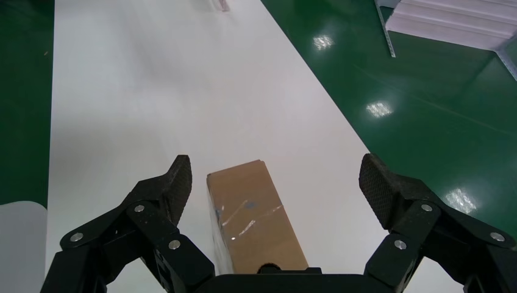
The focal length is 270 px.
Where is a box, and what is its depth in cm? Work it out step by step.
Position in the image: (253, 213)
Opposite edges: (249, 162), (263, 264)
Size in pixels = sqrt((263 - 249)**2 + (264 - 162)**2) = 103 px
True size ~ 7.9 cm
Depth = focal length * true size / size in pixels = 270 * 7.9 / 103 = 20.7 cm
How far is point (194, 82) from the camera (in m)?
0.609
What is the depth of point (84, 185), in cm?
44.8
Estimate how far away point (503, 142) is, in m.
1.632
